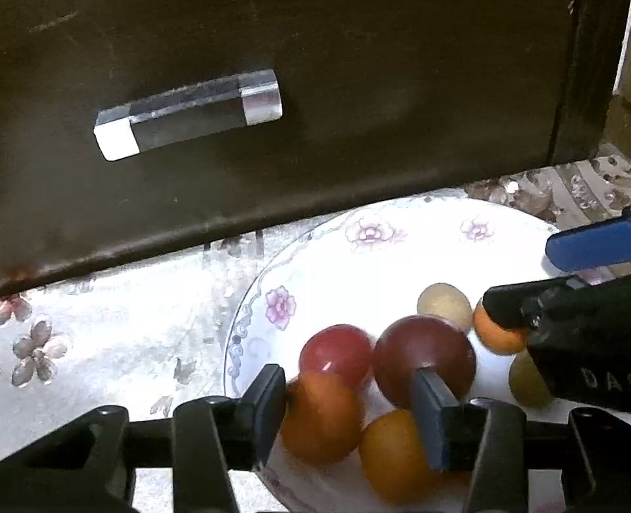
<question>Answer this for the image: the surface at [460, 102] closer to the camera than the surface at [365, 485]?</question>
<answer>no</answer>
<question>Can you estimate how far the surface at [107, 425] is from the surface at [365, 485]? No need to be exact. Tell me briefly.</question>
<answer>roughly 0.11 metres</answer>
<question>how far between the surface at [51, 421] and the surface at [4, 361]
No need to be exact. Tell me briefly.</question>
<answer>It's about 0.06 metres.</answer>
<question>From the camera, how far is the surface at [401, 262]? No need to be exact. Tell me briefly.</question>
<answer>Approximately 0.25 metres.</answer>
